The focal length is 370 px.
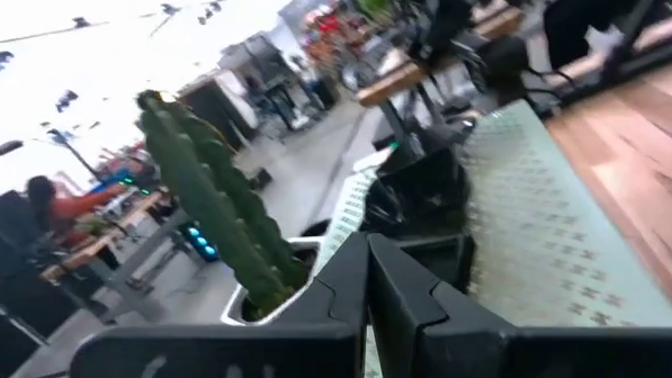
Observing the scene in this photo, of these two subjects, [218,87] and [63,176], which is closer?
[63,176]

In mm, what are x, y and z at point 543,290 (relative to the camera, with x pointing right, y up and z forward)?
(109, -54, 190)

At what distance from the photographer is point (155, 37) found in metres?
4.557

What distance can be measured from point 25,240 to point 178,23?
307.2cm

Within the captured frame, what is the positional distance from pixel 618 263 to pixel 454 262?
3.15 inches

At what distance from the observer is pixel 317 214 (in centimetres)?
305.8

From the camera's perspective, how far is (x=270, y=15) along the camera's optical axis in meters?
5.041

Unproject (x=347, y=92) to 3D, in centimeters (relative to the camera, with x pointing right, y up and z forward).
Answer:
(17.4, 147.7, 561.2)

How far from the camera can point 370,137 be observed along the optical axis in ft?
12.845

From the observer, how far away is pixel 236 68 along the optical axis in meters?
5.107

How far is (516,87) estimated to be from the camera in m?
0.642

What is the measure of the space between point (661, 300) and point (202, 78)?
5.438 metres

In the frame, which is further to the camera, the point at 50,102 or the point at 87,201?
the point at 50,102

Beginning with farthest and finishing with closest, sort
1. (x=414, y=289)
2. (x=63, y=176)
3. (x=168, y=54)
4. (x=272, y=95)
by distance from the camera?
(x=272, y=95), (x=168, y=54), (x=63, y=176), (x=414, y=289)

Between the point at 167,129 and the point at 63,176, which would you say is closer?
the point at 167,129

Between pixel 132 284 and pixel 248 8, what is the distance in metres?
3.761

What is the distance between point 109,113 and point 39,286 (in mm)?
2067

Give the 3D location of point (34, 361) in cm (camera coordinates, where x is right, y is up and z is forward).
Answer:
(-320.0, -183.5, 384.4)

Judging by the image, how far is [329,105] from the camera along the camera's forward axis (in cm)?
561.8

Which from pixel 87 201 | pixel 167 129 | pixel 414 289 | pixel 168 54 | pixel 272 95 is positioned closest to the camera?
pixel 414 289

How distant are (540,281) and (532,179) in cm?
10.2

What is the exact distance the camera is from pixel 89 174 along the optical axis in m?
4.081

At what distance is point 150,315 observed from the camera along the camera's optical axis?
320.7 cm
